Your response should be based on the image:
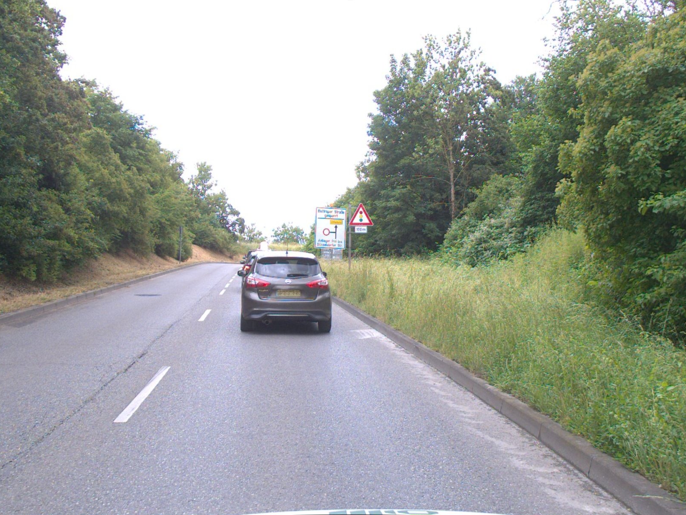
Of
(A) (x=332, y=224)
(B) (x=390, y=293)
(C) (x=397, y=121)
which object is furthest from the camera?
(C) (x=397, y=121)

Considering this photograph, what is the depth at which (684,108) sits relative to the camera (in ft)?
25.3

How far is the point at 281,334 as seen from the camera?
43.1 ft

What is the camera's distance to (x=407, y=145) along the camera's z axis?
4307 cm

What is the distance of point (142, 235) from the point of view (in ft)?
140

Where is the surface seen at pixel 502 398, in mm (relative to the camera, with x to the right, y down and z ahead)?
(1601, 1347, 6931)

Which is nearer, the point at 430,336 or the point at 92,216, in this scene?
the point at 430,336

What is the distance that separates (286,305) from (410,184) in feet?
109

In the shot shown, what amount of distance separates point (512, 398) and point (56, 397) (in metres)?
4.73

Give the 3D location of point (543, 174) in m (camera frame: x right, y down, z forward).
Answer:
(8.15, -3.19, 28.02)

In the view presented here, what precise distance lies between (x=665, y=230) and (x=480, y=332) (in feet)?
8.42

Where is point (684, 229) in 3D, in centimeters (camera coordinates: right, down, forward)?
(410, -32, 829)

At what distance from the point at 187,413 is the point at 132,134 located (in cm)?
3185

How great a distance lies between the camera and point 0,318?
1323 cm

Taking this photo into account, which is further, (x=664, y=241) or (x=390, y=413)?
(x=664, y=241)

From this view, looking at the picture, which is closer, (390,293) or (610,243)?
(610,243)

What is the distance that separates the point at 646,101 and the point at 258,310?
24.2 feet

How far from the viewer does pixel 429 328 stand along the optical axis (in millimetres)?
11104

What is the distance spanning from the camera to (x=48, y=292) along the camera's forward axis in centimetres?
2056

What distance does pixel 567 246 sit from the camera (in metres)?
15.0

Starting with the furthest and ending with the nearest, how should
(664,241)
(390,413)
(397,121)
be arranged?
(397,121) → (664,241) → (390,413)

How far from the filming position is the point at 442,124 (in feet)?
132

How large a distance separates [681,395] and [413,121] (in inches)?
1778
